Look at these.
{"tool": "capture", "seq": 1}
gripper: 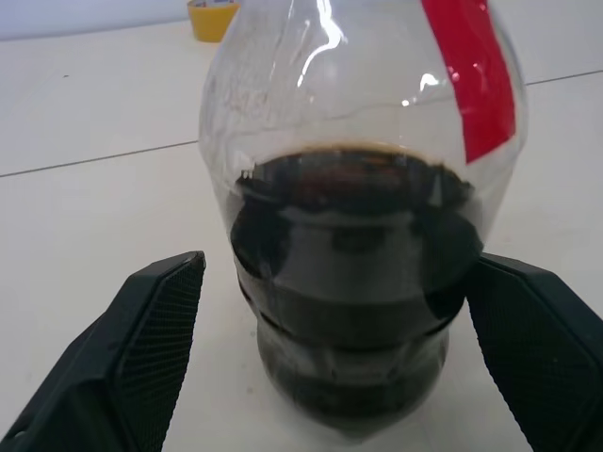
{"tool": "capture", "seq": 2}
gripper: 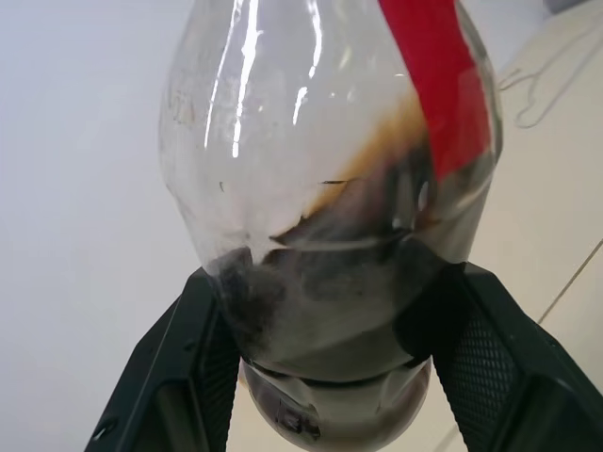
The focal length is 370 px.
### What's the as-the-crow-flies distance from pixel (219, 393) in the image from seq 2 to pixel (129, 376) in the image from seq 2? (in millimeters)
About 16 millimeters.

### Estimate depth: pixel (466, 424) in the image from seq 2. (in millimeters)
About 69 millimeters.

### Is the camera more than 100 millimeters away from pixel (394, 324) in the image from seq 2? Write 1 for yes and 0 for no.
0

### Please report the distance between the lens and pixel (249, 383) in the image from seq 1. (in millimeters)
About 119 millimeters.

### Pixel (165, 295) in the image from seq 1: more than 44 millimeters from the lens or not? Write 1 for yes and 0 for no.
1

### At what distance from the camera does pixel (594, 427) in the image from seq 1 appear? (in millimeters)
About 60 millimeters.

